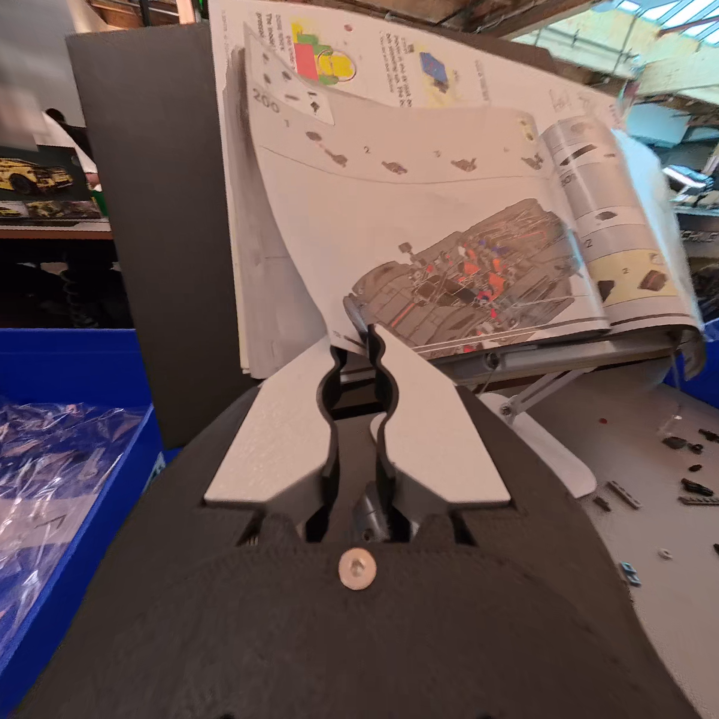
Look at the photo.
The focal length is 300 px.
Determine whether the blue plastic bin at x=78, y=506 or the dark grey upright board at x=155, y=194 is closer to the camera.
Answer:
the dark grey upright board
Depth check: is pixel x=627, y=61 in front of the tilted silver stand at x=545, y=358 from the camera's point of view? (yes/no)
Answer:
no
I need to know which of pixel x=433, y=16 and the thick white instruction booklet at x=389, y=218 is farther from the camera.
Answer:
pixel x=433, y=16
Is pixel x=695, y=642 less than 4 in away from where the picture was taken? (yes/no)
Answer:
no
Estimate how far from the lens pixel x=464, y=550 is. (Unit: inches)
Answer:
approximately 2 in
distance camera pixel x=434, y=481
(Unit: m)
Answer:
approximately 0.07 m
